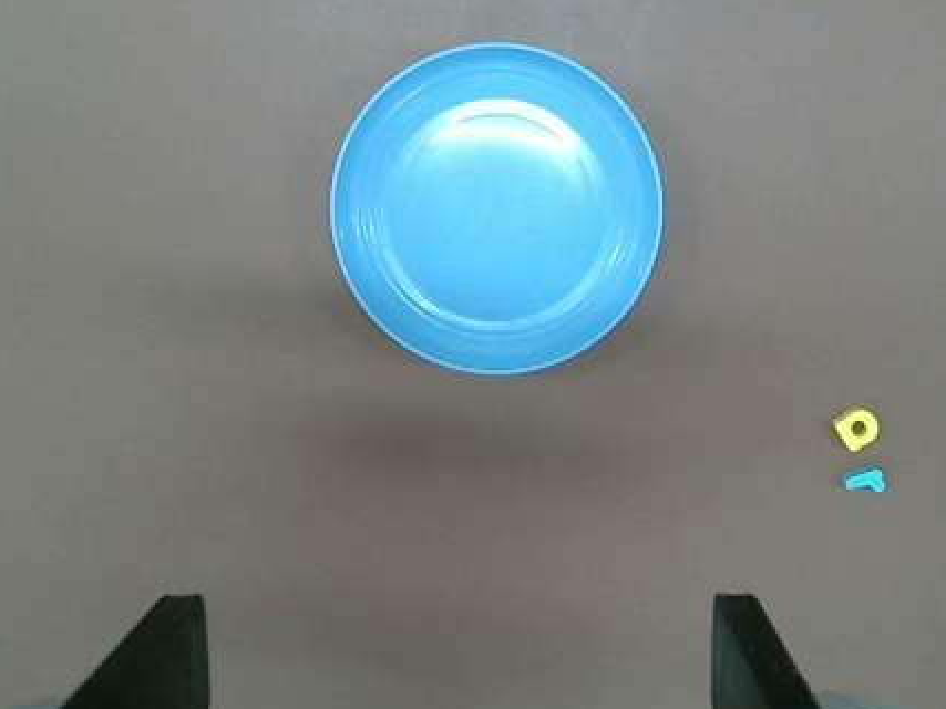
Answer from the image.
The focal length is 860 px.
Q: Up or down from the gripper's aim in the wrist cam: how far to the blue plate at (497, 185) (cm)? Reply in plain English.
A: In the tool frame, the blue plate at (497, 185)'s up/down displacement from the approach line is 9.3 cm up.
Q: What's the remaining forward stroke to the blue plate at (497, 185) (cm)? Reply in plain English.
A: The gripper's remaining advance to be level with the blue plate at (497, 185) is 37.2 cm.
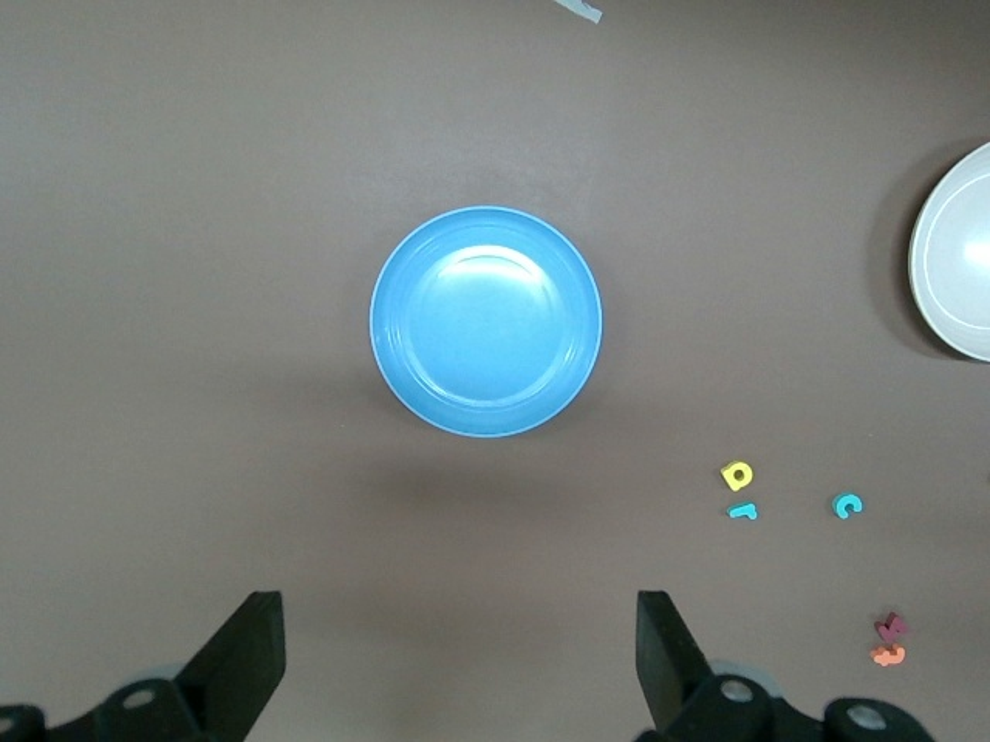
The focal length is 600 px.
Q: Up or down from the gripper's aim in the wrist cam: how far to the blue plate at (486, 305) (cm)? Reply in plain English.
A: In the tool frame, the blue plate at (486, 305)'s up/down displacement from the approach line is 9.3 cm up.
Q: What's the remaining forward stroke to the blue plate at (486, 305) (cm)? Reply in plain English.
A: The gripper's remaining advance to be level with the blue plate at (486, 305) is 37.2 cm.
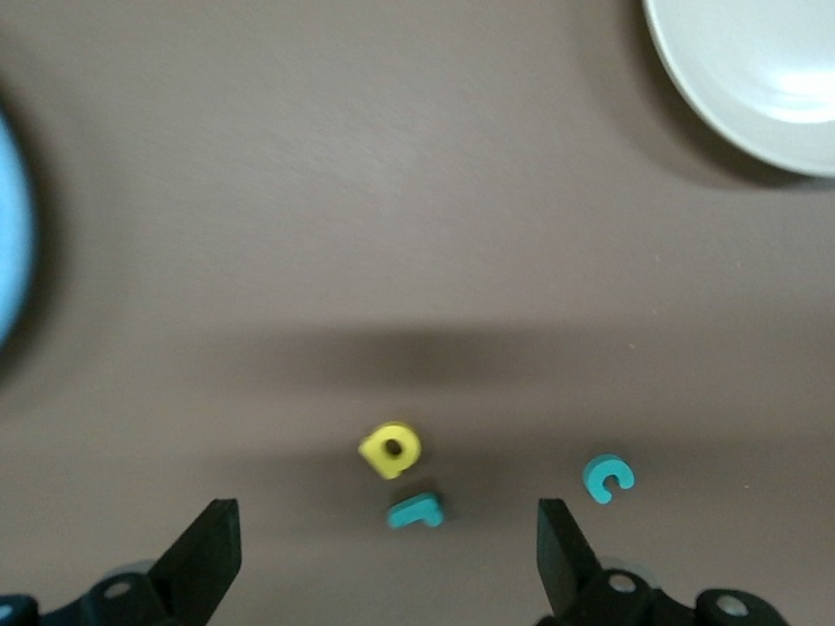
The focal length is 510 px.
Q: Up or down from the gripper's aim in the wrist cam: how far to the blue plate at (16, 196) (cm)? Reply in plain English.
A: In the tool frame, the blue plate at (16, 196)'s up/down displacement from the approach line is 10.9 cm up.
Q: What's the remaining forward stroke to the blue plate at (16, 196) (cm)? Reply in plain English.
A: The gripper's remaining advance to be level with the blue plate at (16, 196) is 5.4 cm.
